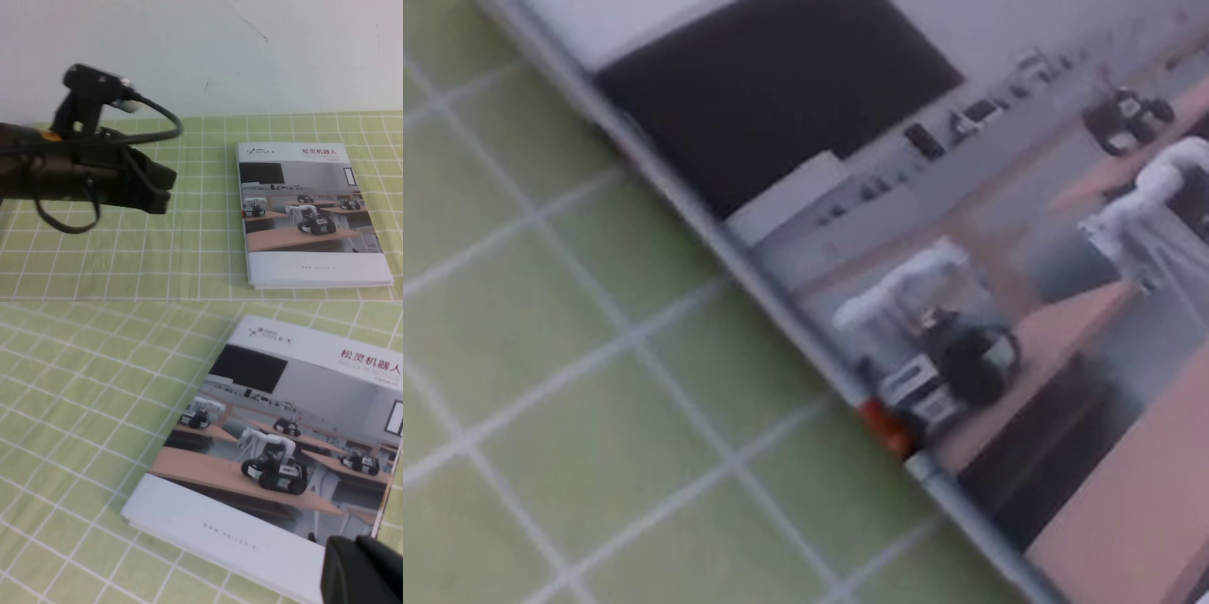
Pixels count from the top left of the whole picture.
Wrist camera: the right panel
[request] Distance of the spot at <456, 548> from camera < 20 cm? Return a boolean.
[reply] false
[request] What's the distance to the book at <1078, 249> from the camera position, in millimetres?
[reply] 423 mm
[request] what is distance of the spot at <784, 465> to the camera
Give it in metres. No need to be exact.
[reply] 0.40 m
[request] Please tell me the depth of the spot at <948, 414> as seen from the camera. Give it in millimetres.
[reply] 388 mm
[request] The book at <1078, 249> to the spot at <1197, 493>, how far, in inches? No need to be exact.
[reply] 3 in
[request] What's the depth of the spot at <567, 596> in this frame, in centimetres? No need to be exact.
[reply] 38 cm
